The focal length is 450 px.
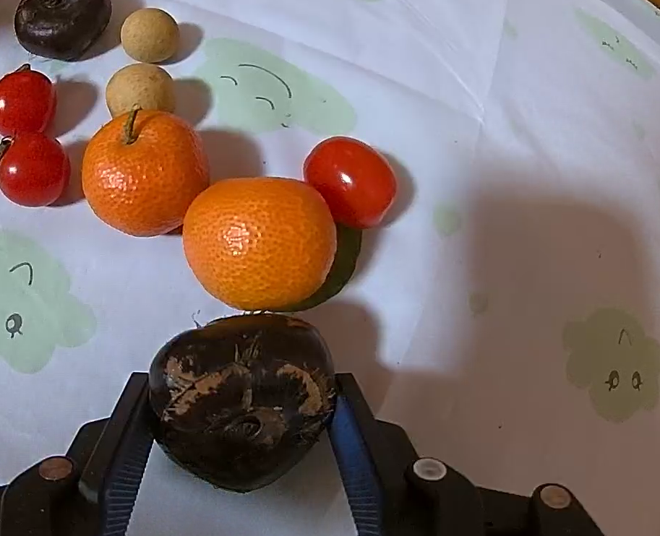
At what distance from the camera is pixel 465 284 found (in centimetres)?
15.1

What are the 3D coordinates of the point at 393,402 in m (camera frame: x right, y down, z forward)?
(0.021, 0.041, 0.134)

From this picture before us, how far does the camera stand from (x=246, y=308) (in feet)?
0.39

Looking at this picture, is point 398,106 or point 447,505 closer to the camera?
point 447,505

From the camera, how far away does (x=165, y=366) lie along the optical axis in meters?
0.09

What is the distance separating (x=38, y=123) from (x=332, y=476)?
0.522 ft

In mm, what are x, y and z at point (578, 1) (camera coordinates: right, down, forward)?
(186, -180, 235)

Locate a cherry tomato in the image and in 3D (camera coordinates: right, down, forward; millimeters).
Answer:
(349, 183), at (6, -26, 134)

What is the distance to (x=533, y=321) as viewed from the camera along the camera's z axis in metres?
0.15

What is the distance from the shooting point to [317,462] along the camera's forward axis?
0.12 m

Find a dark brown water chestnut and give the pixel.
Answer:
[244, 405]

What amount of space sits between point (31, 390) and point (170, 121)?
0.313 feet

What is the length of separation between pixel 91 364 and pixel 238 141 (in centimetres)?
9.3

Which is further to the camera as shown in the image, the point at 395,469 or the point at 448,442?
the point at 448,442

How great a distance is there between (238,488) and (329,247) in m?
0.07

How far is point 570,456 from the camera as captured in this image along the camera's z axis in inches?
5.41

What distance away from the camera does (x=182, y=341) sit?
0.10m

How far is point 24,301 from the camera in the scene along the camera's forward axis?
0.12 meters

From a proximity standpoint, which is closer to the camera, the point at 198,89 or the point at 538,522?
the point at 538,522
